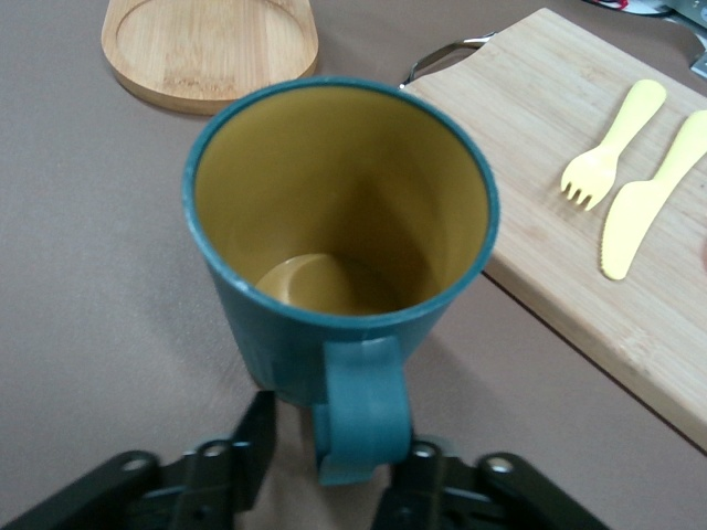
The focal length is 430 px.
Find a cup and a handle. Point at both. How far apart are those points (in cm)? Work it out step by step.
Cup: pixel (339, 199), depth ≈ 17.6 cm
Handle: pixel (646, 94), depth ≈ 28.5 cm
Offset in the image plane ≈ 22.1 cm
Depth offset = 28.5 − 17.6 = 10.9 cm
Straight-line distance = √(offset in the image plane² + depth offset²) = √(22.1² + 10.9²) = 24.6 cm
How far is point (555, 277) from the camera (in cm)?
20.5
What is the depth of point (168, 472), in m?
0.115
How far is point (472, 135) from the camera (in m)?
0.252
